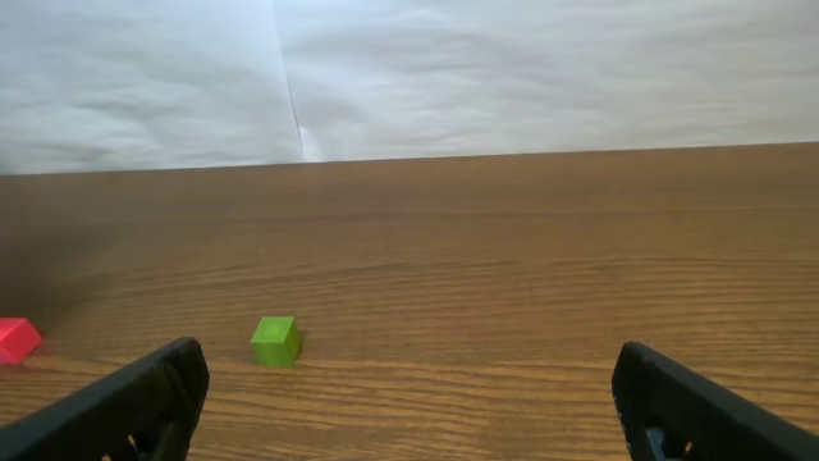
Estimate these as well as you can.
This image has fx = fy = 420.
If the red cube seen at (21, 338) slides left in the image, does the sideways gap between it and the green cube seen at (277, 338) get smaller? No.
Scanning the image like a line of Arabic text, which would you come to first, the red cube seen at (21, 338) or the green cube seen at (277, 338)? The green cube.
